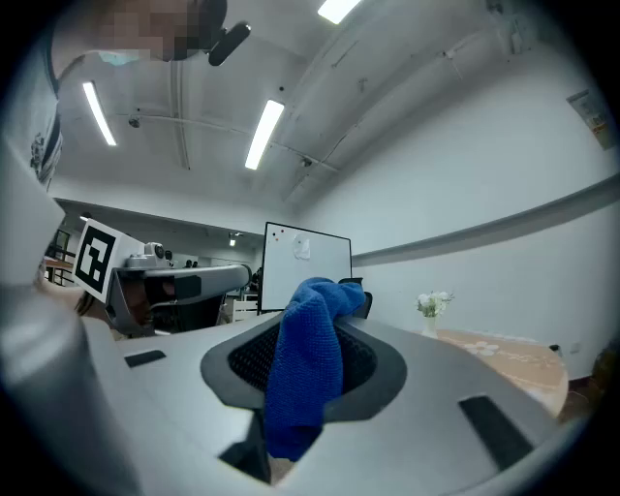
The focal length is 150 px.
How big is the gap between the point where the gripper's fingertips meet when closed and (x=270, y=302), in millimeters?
1341

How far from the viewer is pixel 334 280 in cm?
173.8

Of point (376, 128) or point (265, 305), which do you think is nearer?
point (265, 305)

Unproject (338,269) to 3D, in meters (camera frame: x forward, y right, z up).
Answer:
(1.801, 0.365, -0.326)

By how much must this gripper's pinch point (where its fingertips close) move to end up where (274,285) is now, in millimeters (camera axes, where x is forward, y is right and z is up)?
(1244, -329, -345)

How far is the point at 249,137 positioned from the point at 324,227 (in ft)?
6.774

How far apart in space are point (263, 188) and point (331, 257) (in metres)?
2.601

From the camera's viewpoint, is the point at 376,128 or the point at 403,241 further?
the point at 376,128

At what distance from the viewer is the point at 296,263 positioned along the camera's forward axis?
1.521 m

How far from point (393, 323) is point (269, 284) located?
143.5 cm

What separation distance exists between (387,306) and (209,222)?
3.419 m

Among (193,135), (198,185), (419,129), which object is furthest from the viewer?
(198,185)

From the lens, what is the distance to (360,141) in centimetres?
184.8

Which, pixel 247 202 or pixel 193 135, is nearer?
pixel 193 135

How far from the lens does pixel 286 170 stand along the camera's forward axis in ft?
9.019

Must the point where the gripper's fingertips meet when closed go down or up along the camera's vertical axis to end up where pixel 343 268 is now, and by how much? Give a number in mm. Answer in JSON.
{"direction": "down", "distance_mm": 270}

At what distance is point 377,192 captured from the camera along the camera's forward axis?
1714 millimetres

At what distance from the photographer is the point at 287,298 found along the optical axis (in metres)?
1.388

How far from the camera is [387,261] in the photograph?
1.642m

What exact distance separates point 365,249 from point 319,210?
4.745 ft

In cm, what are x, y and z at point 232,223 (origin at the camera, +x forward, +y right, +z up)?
(292.3, -165.5, 44.7)

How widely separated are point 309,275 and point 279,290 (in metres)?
0.371

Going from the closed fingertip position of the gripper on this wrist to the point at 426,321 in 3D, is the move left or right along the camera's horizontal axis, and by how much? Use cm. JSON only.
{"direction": "right", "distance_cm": 48.5}

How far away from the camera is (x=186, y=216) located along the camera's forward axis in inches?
95.83

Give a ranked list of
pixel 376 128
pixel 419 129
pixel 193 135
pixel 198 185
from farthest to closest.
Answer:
1. pixel 198 185
2. pixel 193 135
3. pixel 376 128
4. pixel 419 129

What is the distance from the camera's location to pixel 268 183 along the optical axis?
3.190m

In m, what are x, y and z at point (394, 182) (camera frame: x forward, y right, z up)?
(1.494, 0.997, 0.720)
